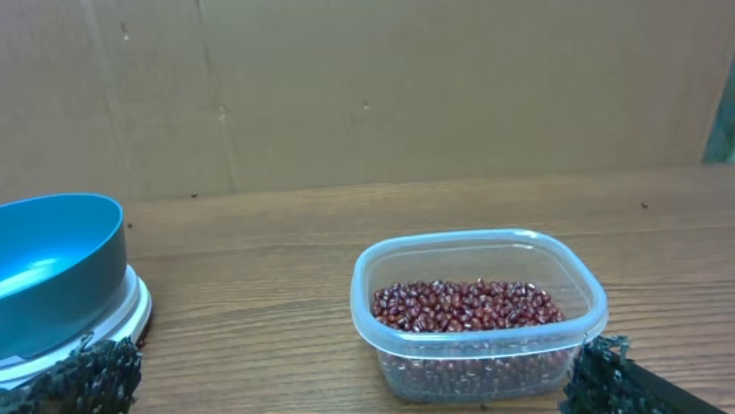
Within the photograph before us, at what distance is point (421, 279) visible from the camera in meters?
0.35

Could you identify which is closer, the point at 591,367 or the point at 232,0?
the point at 591,367

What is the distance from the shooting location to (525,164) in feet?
2.05

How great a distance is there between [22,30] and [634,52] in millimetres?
758

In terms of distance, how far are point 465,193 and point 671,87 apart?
0.988 feet

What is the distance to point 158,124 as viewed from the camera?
0.59 m

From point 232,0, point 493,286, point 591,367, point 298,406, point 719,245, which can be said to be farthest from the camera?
point 232,0

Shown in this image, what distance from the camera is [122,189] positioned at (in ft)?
2.06

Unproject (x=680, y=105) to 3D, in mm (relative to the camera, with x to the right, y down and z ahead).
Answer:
(414, -135, 593)

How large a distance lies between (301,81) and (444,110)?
19.0 centimetres

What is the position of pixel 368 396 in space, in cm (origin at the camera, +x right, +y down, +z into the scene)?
(0.1, 13.0, 30.8)

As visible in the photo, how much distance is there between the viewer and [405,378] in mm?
282

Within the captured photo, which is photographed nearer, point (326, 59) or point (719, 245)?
point (719, 245)

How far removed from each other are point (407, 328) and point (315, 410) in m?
0.08

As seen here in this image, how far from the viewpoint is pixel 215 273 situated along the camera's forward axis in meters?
0.45

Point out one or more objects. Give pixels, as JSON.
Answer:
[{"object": "clear plastic tub", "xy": [389, 355]}]

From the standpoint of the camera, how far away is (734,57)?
566 millimetres

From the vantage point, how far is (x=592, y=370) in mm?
89
